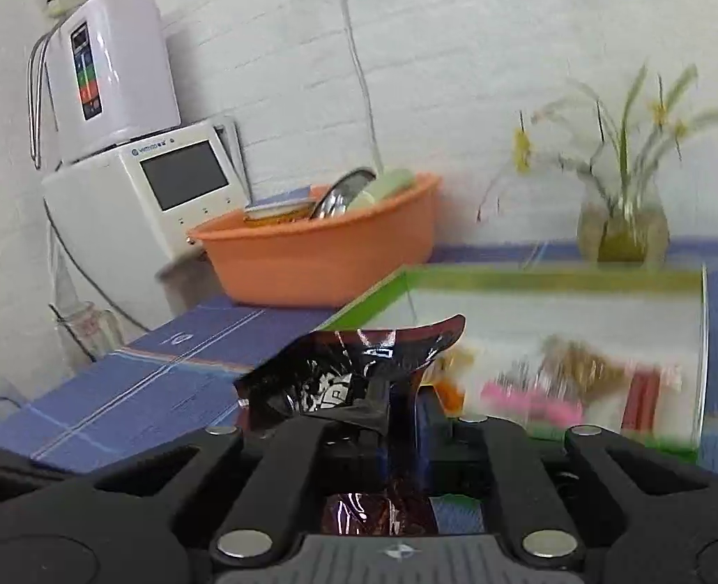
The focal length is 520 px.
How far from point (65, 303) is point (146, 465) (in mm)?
1225

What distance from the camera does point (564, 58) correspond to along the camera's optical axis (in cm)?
58.0

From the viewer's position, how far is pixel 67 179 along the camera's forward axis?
90.3 centimetres

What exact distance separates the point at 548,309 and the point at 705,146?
0.345m

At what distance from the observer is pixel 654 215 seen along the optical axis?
491mm

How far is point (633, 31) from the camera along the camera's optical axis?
516mm

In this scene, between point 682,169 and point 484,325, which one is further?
point 682,169

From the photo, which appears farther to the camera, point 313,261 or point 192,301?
point 192,301

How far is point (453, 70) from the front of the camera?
670 millimetres

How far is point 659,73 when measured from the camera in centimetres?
51.9

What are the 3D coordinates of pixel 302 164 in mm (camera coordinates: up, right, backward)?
(219, -99, -880)

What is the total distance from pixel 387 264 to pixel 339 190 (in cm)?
10.4

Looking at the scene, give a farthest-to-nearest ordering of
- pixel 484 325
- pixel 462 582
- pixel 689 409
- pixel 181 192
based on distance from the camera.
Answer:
pixel 181 192 → pixel 484 325 → pixel 689 409 → pixel 462 582

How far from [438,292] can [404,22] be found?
436 mm

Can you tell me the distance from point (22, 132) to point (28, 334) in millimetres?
467

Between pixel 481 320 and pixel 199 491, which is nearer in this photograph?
pixel 199 491

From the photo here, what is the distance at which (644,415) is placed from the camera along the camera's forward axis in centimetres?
27.8

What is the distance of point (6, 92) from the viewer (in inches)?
37.35

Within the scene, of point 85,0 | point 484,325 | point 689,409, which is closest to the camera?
point 689,409

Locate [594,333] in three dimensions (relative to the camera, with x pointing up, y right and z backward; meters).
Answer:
(-0.036, 0.195, -0.402)

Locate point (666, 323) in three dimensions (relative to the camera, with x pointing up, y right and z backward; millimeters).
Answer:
(-28, 242, -361)

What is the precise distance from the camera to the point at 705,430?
271 mm

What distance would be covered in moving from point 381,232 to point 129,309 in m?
0.600
